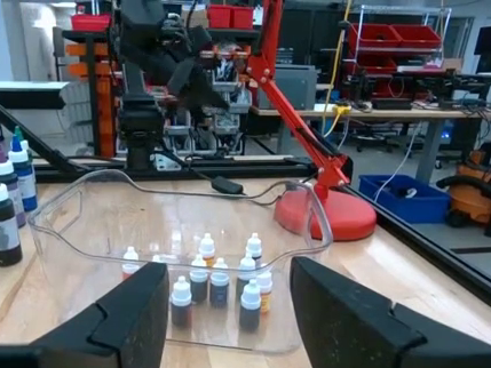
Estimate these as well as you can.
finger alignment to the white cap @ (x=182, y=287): left: 20 mm, then down: 108 mm
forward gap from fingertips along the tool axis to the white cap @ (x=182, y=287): 158 mm
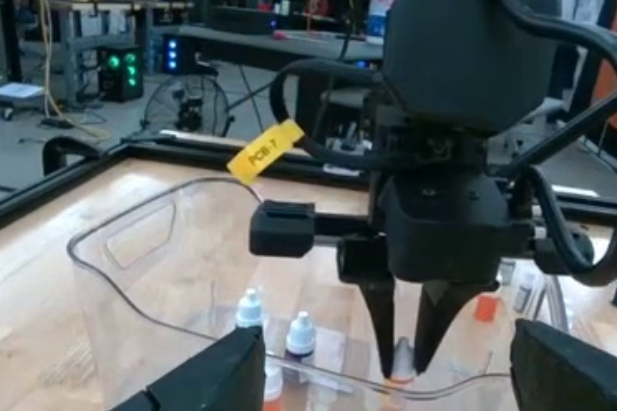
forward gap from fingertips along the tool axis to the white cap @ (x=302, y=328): 219 mm
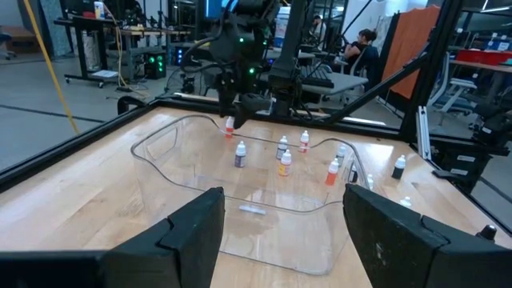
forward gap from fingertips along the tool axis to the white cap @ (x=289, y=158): 361 mm
